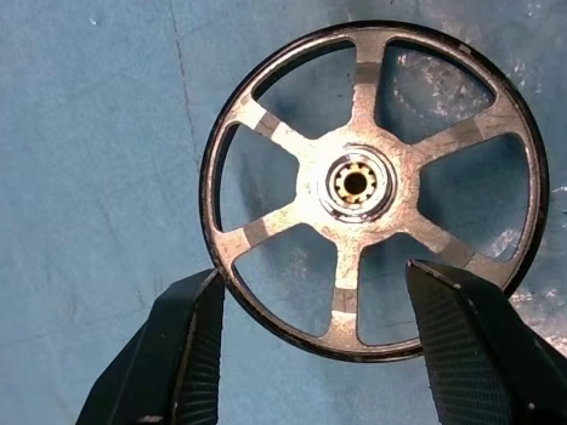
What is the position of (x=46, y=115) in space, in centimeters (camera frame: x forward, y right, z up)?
(18.2, -9.2, 3.7)

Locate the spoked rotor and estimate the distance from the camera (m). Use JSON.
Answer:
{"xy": [373, 188], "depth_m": 0.122}

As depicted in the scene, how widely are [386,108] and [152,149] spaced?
0.08m

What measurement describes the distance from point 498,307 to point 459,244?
0.05m

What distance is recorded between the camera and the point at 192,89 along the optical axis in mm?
155

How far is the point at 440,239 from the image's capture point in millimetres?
125

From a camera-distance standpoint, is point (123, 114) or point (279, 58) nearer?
point (279, 58)

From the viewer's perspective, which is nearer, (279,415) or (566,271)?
(566,271)

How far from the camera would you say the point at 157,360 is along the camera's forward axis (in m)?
0.07

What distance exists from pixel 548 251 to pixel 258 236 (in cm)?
7.6

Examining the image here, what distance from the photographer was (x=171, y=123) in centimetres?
16.1

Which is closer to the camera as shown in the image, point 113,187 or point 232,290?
point 232,290

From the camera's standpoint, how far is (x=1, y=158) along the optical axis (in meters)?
0.20

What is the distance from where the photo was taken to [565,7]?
0.11 metres

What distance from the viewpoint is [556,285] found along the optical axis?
0.12m

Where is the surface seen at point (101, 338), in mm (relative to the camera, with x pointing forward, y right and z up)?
(194, -75, -52)

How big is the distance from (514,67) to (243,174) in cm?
8.1

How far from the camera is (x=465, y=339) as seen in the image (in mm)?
78
